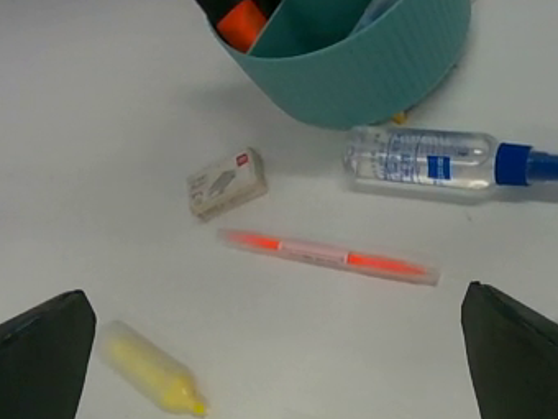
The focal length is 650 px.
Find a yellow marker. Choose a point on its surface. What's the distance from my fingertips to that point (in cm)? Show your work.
Where the fingertips would meet: pixel (276, 304), depth ≈ 14.9 cm
Yellow marker: pixel (143, 363), depth ≈ 40.3 cm
Forward = object depth − fingertip depth = 40.3 − 14.9 = 25.4 cm
Right of the fingertips ≈ -9.1 cm
Down from the fingertips ≈ 7.0 cm
Total distance = √(forward² + right² + down²) = √(25.4² + (-9.1)² + 7.0²) = 27.9 cm
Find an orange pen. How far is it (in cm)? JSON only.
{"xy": [307, 252], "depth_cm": 39.6}
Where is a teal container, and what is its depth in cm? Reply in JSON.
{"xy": [325, 84], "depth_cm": 35.7}
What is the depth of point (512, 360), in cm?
11.6
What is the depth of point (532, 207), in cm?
34.8
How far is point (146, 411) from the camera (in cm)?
40.1
